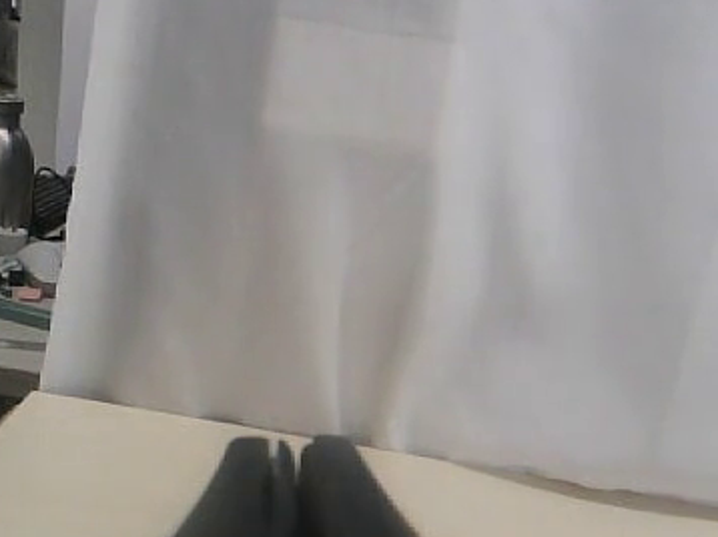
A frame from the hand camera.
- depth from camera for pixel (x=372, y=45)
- ~62.6 cm
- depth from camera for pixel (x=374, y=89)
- ~63.2 cm
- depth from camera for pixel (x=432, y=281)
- ~65.1 cm
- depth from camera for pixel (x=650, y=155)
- ~63.2 cm
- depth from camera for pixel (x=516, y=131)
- ~63.4 cm
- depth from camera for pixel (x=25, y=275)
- ~96.9 cm
